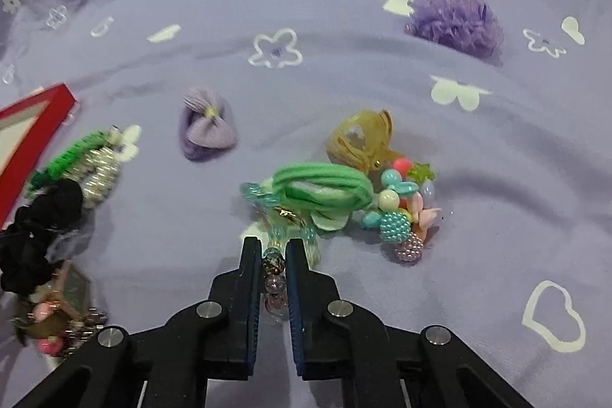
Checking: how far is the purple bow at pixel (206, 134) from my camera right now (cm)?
around 19.4 cm

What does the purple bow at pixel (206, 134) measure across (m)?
around 0.032 m

